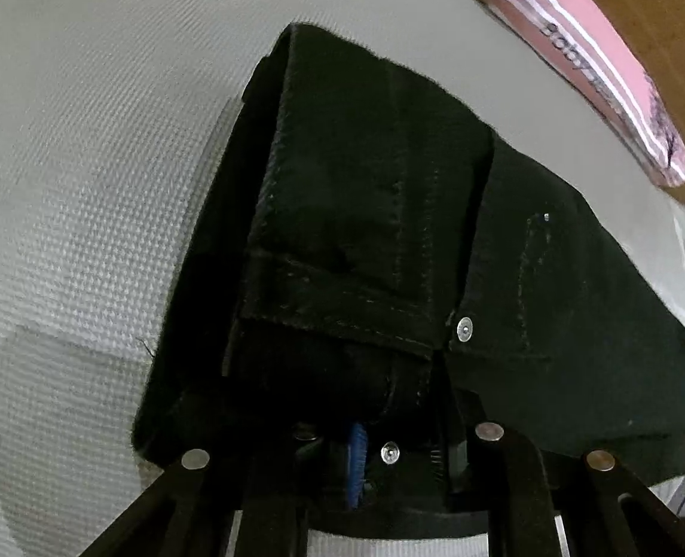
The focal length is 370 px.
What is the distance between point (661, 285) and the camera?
0.42 metres

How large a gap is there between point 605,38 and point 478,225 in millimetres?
473

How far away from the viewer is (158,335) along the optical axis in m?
0.14

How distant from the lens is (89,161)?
13.2cm

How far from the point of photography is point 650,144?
438mm

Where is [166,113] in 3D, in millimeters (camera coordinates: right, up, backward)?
(-89, 78, -152)

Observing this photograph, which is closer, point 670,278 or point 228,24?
point 228,24

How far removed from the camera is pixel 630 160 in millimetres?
464

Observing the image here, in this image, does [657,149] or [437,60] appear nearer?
[437,60]

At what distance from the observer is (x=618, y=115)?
1.350 feet

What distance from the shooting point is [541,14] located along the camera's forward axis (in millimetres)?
310

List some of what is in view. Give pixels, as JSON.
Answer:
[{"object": "metal rivet", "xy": [464, 329]}, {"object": "bed", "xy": [66, 128]}]

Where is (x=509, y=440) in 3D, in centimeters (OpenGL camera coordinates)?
(3.4, -3.5, -6.7)

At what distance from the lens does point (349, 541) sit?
0.14 metres

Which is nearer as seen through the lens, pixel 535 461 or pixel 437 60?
pixel 535 461

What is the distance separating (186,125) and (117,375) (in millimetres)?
116

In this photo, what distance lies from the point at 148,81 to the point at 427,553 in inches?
11.42
